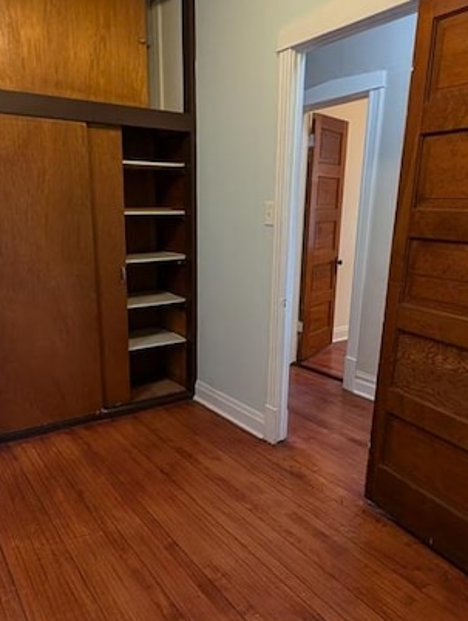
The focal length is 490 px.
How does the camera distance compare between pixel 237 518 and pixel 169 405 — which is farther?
pixel 169 405

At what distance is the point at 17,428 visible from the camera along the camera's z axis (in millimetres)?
2813

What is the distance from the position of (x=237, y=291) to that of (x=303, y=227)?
1.38m

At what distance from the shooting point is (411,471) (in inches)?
81.1

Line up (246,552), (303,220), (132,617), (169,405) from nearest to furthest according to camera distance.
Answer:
(132,617) < (246,552) < (169,405) < (303,220)

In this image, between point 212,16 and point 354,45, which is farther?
point 354,45

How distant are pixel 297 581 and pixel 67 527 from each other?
40.6 inches

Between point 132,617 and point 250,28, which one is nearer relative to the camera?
point 132,617

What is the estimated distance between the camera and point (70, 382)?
117 inches

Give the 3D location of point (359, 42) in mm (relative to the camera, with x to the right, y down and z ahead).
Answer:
(844, -1815, 3589)

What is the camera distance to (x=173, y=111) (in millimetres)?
3184

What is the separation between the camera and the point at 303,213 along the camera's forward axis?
13.7 ft

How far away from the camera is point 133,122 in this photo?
117 inches

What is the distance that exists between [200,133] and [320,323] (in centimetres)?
222

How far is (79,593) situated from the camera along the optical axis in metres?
1.70

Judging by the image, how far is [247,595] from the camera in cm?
172

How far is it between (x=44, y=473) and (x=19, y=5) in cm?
244

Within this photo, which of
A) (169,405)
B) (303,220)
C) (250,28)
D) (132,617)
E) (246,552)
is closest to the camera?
(132,617)

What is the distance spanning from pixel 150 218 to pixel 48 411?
1594 mm

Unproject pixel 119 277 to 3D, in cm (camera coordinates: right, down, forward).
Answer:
(-74, -19, 307)

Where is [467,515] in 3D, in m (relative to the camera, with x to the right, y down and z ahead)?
(0.89, 0.80, 1.84)

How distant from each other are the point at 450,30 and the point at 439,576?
79.0 inches

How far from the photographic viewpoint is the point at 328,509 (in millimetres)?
2254
